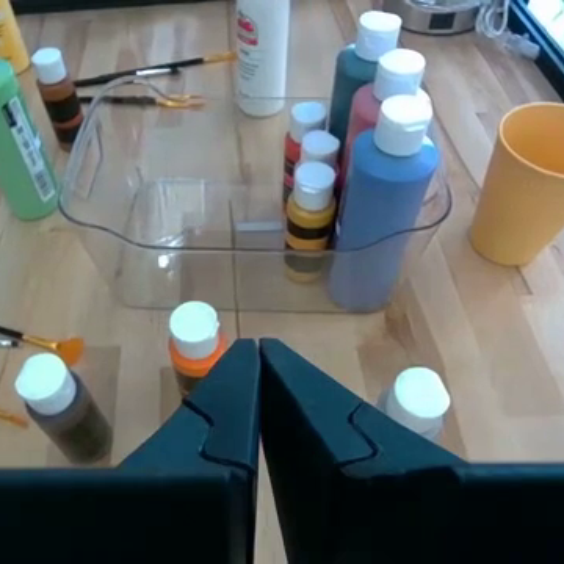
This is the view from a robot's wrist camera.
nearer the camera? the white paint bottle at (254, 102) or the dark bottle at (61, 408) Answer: the dark bottle
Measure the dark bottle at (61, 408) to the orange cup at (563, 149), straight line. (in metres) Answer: 0.393 m
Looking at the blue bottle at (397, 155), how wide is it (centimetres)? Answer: 4.3 cm
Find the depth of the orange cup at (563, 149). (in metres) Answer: 0.373 m
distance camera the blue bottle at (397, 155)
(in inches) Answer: 11.0 in
